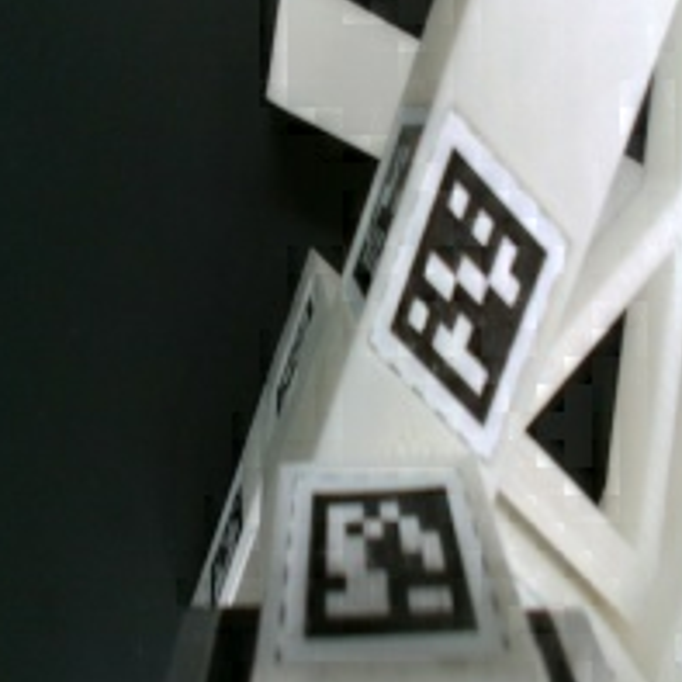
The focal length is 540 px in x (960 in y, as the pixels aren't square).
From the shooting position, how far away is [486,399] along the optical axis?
10.9 cm

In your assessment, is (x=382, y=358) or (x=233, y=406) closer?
(x=382, y=358)

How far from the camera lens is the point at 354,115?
15.3cm

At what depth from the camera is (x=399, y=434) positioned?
109mm

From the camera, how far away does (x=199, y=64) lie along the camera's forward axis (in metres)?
0.17

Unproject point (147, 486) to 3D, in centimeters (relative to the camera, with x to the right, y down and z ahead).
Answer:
(-6.7, 2.9, 19.1)

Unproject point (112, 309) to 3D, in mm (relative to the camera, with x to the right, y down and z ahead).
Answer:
(-76, -6, 182)

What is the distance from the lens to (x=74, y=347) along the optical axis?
0.18 m

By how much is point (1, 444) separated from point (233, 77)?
104mm

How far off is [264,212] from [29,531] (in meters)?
0.10

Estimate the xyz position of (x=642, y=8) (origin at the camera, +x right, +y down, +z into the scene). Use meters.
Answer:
(0.057, -0.035, 0.103)

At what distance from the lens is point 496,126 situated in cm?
10.4

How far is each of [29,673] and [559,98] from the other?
20.0 cm

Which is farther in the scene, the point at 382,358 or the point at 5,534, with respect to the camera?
the point at 5,534

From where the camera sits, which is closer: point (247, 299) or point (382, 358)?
point (382, 358)

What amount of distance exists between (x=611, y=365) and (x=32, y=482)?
206 millimetres

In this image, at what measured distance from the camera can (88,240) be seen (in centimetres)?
17.9

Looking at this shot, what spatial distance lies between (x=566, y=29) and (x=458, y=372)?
0.04m

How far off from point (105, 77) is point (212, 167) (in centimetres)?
3.5

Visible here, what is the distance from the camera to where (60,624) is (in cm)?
19.5

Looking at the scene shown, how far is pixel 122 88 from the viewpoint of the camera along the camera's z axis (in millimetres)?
174
